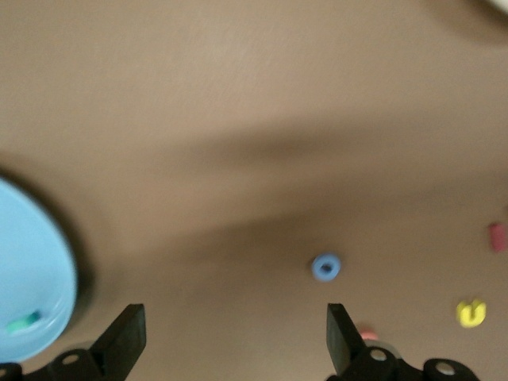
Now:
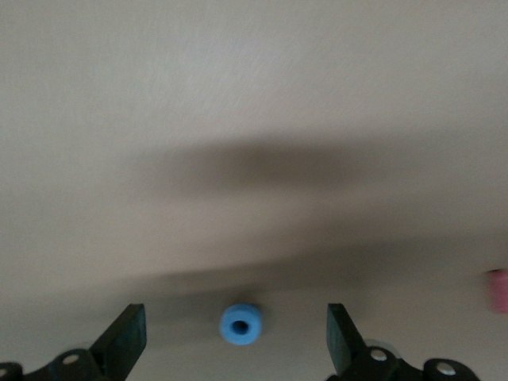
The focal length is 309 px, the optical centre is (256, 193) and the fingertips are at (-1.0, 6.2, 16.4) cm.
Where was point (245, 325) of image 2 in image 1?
[329, 267]
